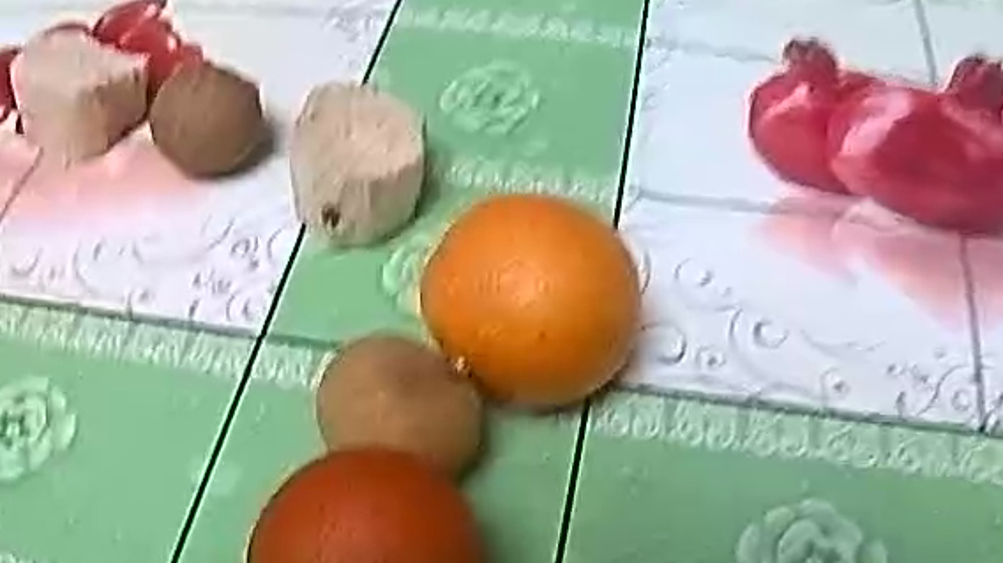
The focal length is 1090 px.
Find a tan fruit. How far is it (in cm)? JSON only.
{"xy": [399, 401], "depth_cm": 15.7}
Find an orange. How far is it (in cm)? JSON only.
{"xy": [364, 560], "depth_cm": 13.3}
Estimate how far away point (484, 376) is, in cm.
16.3
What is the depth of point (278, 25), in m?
0.252
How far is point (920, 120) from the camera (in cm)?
21.6
